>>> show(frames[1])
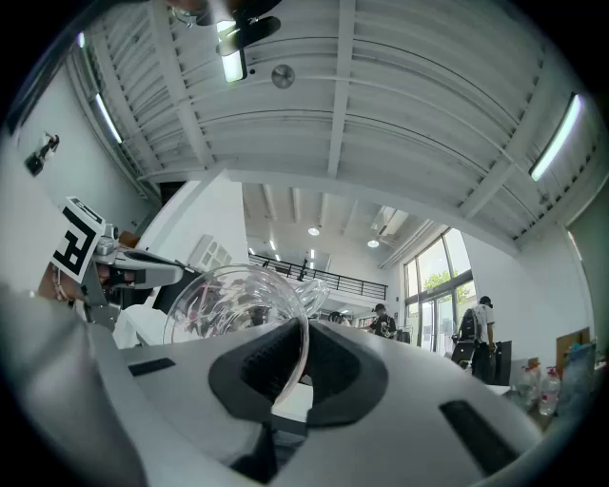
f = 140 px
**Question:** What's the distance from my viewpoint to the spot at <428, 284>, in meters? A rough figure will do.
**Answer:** About 4.1 meters.

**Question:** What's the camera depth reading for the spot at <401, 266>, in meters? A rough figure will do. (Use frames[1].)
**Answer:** About 6.0 meters.

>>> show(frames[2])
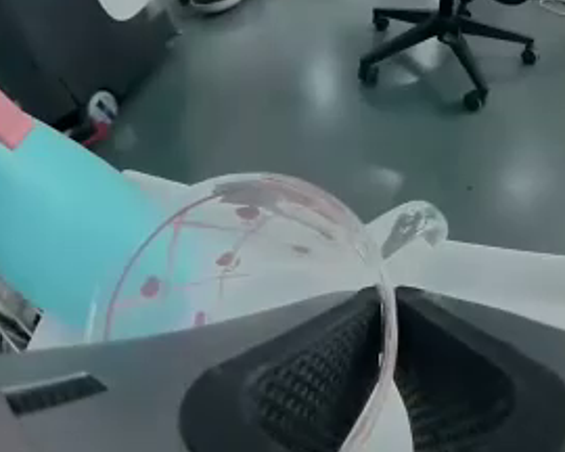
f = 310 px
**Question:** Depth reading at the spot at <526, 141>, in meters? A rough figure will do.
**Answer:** About 0.7 meters.

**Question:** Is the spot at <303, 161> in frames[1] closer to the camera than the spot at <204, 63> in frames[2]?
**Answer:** No.

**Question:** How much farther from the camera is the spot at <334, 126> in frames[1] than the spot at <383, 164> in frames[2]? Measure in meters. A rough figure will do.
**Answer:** 0.3 meters.

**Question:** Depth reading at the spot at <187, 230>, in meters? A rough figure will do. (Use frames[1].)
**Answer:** About 2.0 meters.

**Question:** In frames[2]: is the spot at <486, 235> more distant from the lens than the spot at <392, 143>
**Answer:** No.

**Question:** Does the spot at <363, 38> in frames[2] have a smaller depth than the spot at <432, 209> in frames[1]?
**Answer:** Yes.

